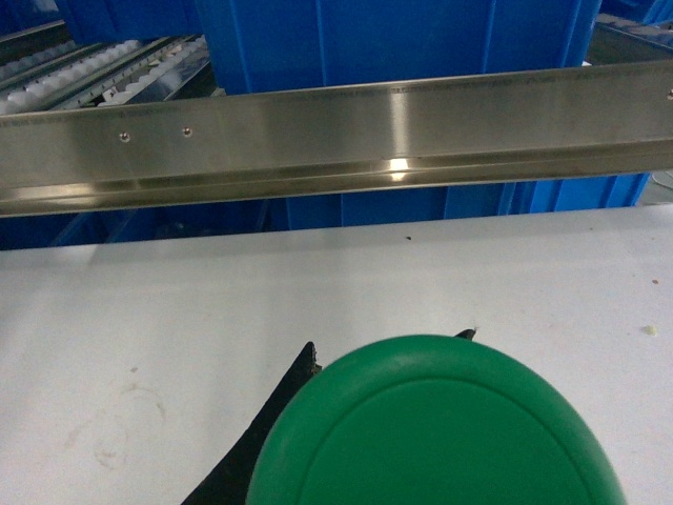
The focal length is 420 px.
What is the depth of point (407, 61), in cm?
35.2
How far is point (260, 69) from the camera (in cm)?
35.3
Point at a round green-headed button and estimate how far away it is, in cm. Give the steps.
Position in the image: (431, 431)
Edge pixels: (278, 419), (583, 419)
Span in the image = 583 − 278 = 305 px
Real span ≈ 5.6 cm
Distance from the camera = focal length × real span / span in the image = 420 × 5.6 / 305 = 7.7 cm
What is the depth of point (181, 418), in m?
0.346
